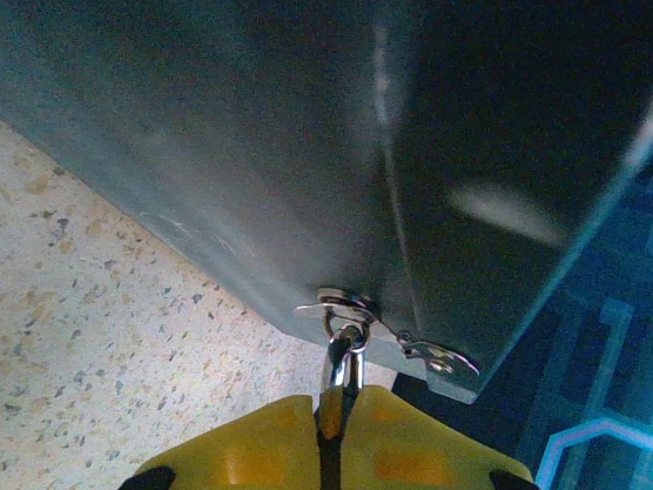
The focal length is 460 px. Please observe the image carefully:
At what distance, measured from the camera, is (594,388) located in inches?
22.67

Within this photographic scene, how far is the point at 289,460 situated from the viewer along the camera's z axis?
0.067 m

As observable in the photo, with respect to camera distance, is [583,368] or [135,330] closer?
[135,330]

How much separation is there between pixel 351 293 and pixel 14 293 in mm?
64

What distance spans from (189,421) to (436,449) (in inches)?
4.48

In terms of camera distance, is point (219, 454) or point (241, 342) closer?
point (219, 454)

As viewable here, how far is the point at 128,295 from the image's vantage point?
4.39 inches

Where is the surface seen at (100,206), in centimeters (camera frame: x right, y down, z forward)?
(-4.8, -0.8, 9.6)

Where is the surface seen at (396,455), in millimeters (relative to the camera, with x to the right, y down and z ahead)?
(11, 32, 69)

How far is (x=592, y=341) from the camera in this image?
58.8 cm

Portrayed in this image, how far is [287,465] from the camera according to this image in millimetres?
66

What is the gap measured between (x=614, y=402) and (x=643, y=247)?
202mm

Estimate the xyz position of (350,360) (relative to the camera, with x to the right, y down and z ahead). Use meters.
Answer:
(0.005, 0.024, 0.095)

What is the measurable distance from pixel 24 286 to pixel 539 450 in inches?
25.51

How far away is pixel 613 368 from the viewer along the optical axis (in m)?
0.574

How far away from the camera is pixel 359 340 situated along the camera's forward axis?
3.82 inches

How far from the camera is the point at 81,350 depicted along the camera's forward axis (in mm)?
103

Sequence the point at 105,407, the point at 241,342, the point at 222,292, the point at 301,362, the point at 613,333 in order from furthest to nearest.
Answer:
the point at 613,333 > the point at 301,362 > the point at 241,342 > the point at 222,292 > the point at 105,407

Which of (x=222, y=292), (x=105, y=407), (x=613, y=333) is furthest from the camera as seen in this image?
(x=613, y=333)

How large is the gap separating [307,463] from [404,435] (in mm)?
17

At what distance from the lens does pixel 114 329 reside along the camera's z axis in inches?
4.36

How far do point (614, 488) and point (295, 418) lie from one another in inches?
25.46
